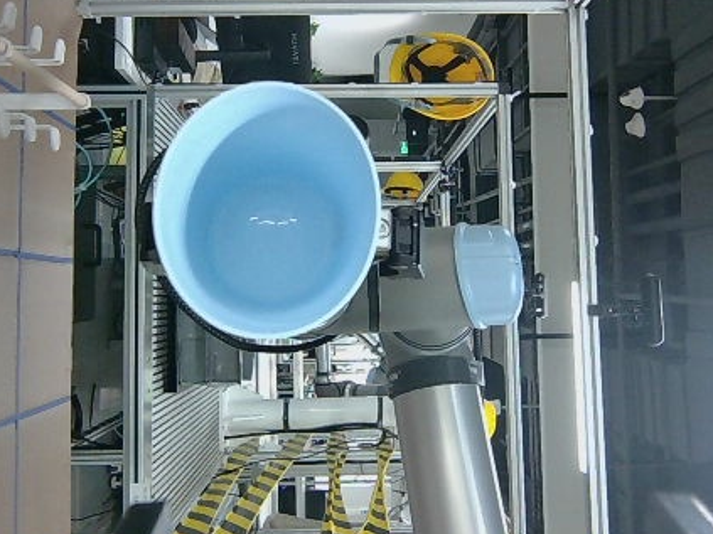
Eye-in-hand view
Of pixel <24, 292> and pixel <132, 93>, the more distant from the viewpoint is pixel <132, 93>.
The distance between the camera and pixel <37, 516> comes out to 1.23m.
From the lens, pixel <27, 196> is about 1.19m away.
In camera coordinates, pixel <580, 209> has a depth of 1.46m.
The z-distance from the camera to pixel <302, 2> is 1.44m.
